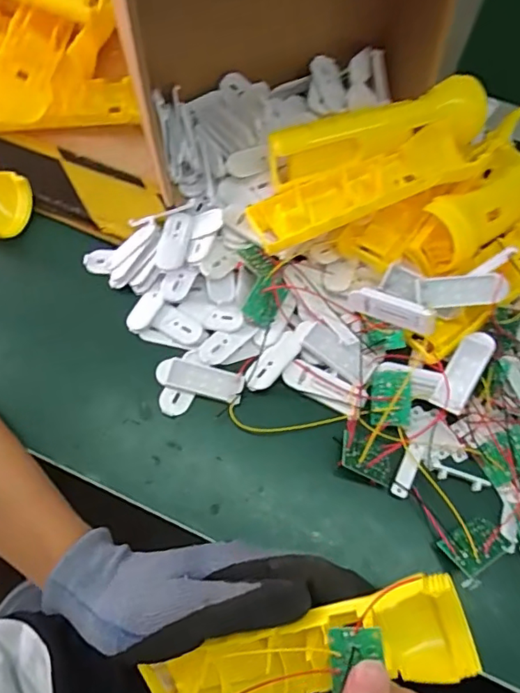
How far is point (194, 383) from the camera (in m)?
0.36
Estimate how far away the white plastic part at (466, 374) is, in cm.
34.5
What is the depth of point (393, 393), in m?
0.35
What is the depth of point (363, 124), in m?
0.36
